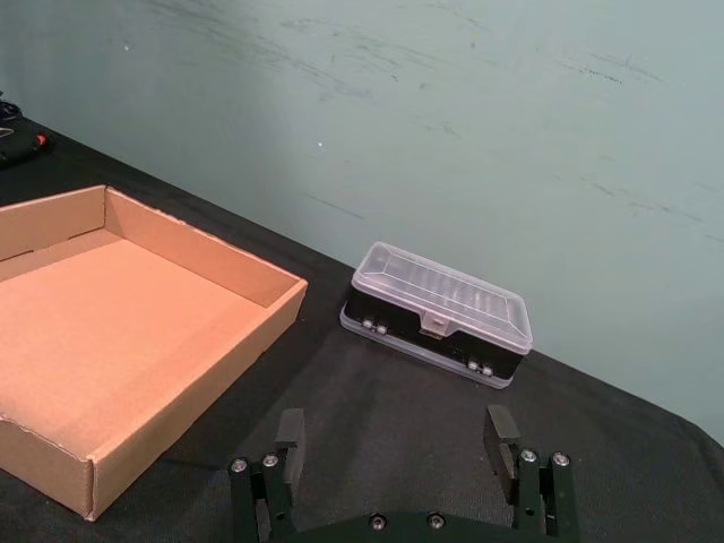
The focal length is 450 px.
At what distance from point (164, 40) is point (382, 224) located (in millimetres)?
489

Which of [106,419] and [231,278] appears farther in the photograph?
[231,278]

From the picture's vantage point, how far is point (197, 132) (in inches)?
31.41

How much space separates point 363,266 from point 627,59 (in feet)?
1.474

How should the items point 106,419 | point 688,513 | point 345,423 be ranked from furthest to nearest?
point 688,513 → point 345,423 → point 106,419

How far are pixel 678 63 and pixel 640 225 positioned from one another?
202 mm

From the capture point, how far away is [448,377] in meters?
0.366

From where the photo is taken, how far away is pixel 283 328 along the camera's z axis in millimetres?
341

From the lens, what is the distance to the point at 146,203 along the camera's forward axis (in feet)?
1.503

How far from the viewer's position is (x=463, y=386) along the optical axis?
363mm

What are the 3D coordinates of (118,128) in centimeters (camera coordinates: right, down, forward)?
(-47.0, -27.9, 85.4)

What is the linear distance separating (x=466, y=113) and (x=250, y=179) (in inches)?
15.27

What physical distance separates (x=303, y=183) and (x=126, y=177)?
0.318 metres

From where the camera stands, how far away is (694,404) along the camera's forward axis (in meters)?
0.672

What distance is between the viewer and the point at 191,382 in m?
0.225

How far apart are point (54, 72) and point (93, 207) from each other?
69.3 cm

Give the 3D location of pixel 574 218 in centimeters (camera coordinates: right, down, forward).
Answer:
(30.5, -7.7, 63.4)

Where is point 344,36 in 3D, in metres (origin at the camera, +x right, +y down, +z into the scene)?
(-0.025, -0.348, 0.653)

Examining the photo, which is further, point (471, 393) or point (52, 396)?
point (471, 393)

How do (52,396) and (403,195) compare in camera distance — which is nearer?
(52,396)

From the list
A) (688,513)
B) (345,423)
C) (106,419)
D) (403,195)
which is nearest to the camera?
(106,419)

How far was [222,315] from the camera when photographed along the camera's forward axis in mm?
343

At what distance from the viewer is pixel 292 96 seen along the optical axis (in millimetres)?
713
